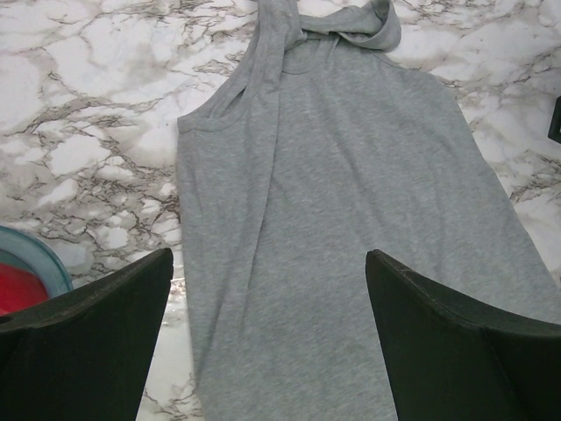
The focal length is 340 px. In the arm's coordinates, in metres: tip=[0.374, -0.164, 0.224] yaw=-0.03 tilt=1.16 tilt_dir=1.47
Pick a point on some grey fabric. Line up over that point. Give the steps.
Grey fabric: at (330, 153)
Going straight down, the gripper lands at: (245, 290)
Gap right in the picture: about 0.092 m
Gap up in the picture: about 0.153 m
Picture right, in the arm's axes = (cos(yaw), sin(yaw)) = (cos(-0.03), sin(-0.03)) = (1.000, -0.030)
Picture up, in the arm's axes = (-sin(yaw), cos(yaw)) = (0.030, 1.000)
Move = gap right * picture right + gap up * picture up = 0.092 * (1.000, -0.030) + 0.153 * (0.030, 1.000) = (0.097, 0.150) m
Goal = tip + move = (0.374, -0.164) + (0.097, 0.150) = (0.471, -0.014) m
Length of the move = sqrt(0.097^2 + 0.150^2) = 0.179 m
Lined up before moving (within 0.02 m)? 0.179 >= 0.02, so no
